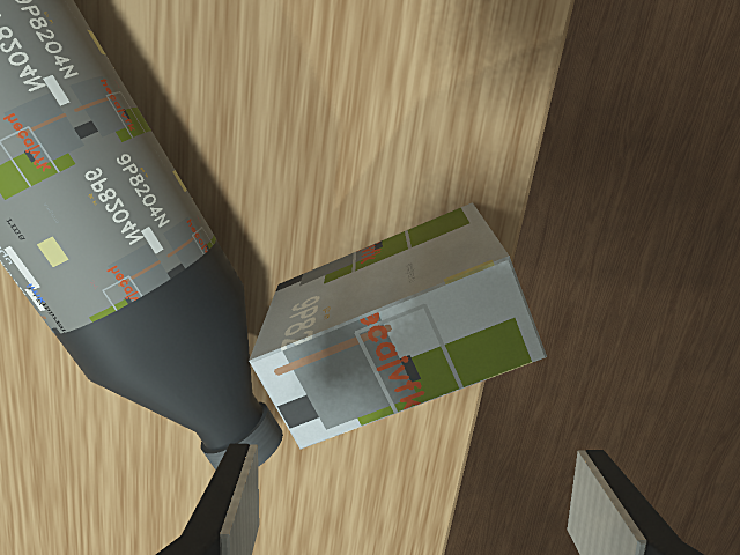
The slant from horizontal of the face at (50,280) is 12°.
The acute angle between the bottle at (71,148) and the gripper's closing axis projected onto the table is 63°.
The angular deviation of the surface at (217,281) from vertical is 17°.
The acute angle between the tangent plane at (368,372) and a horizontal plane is 0°.
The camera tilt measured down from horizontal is 69°.
